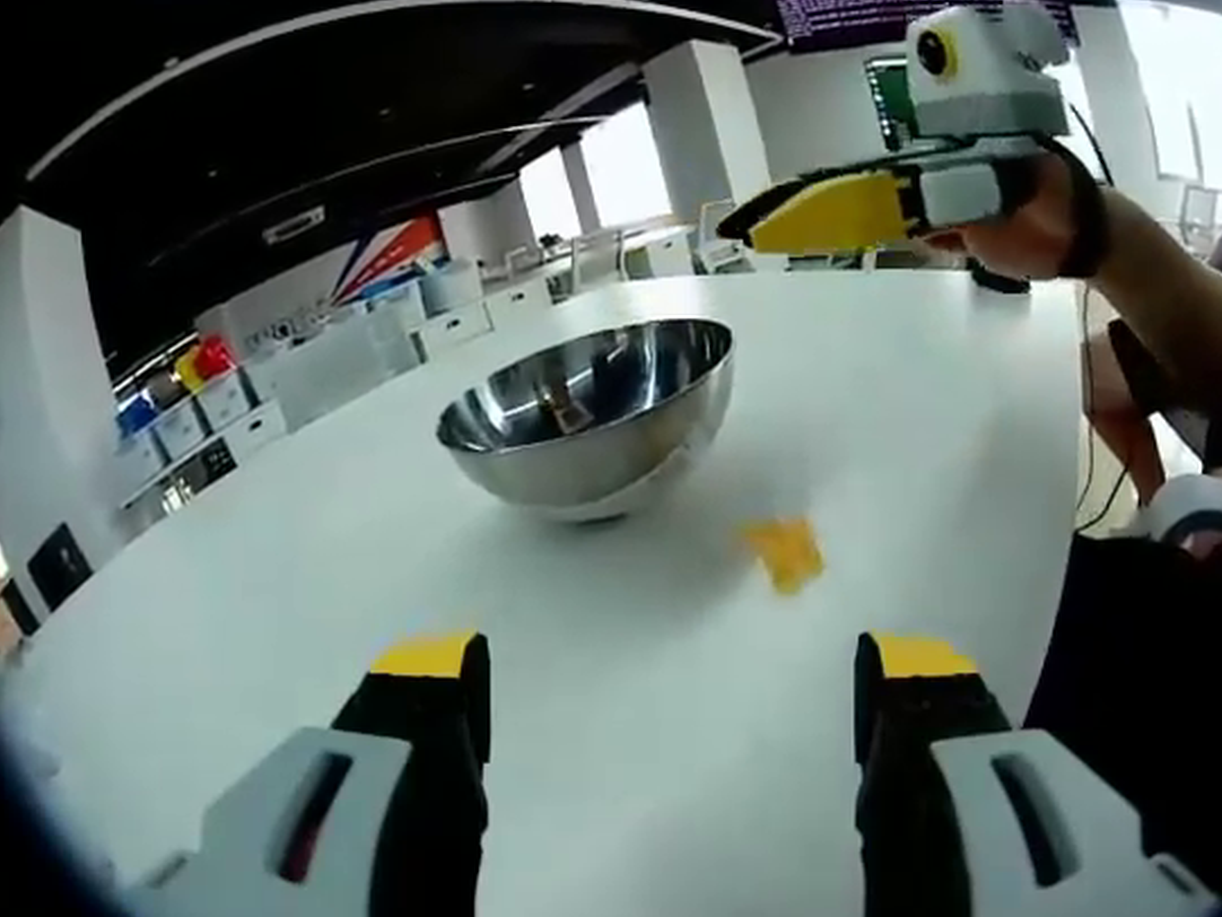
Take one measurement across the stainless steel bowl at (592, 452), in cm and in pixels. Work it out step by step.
True size ≈ 15.7 cm
Opposite edges: (462, 471), (732, 381)
Size in pixels = √((732 - 462)² + (471 - 381)²) = 285 px
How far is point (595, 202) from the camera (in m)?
5.764
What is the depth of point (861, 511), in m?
0.255
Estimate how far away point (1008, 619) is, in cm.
15.4
